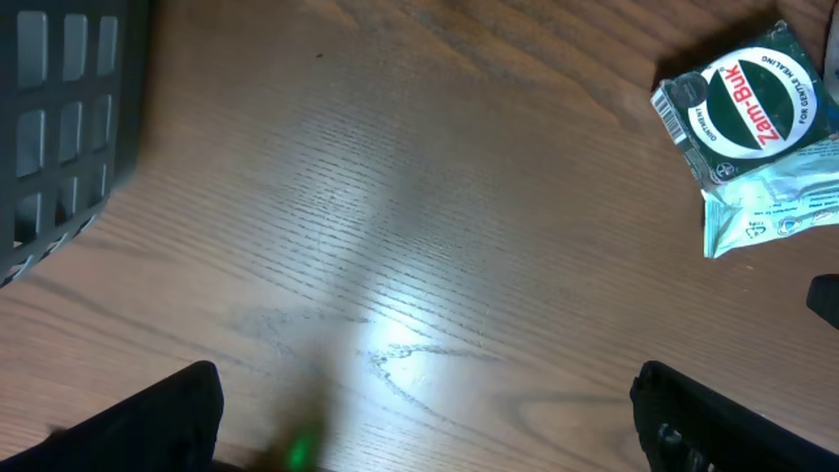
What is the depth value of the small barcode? ~0.232 metres.
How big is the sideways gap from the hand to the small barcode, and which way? 0.131 metres right.
